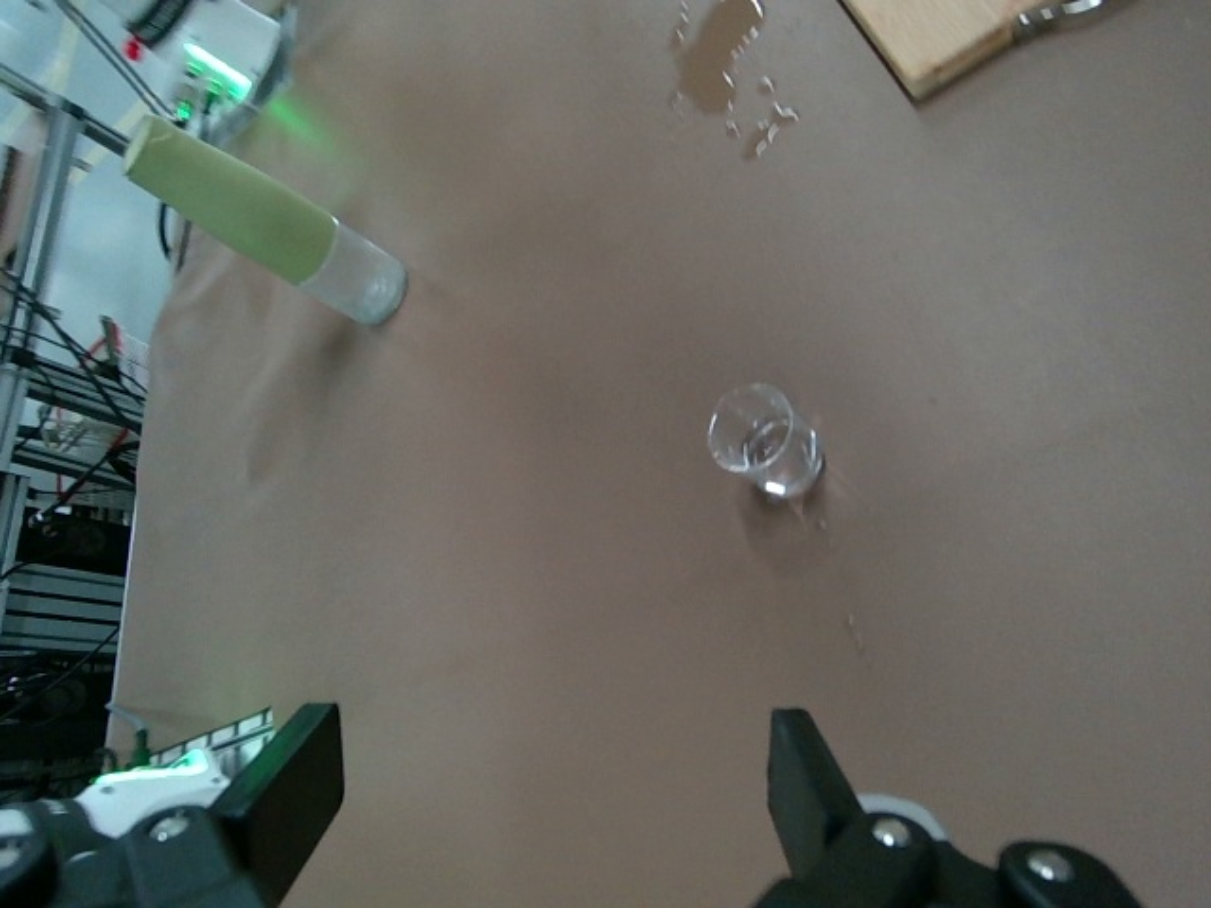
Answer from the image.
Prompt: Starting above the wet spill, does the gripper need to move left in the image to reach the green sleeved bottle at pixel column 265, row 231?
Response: Yes.

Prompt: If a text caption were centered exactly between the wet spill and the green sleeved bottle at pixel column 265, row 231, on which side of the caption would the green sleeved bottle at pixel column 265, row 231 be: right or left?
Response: Left.

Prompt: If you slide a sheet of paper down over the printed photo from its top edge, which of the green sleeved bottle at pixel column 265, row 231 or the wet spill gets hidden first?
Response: The wet spill.

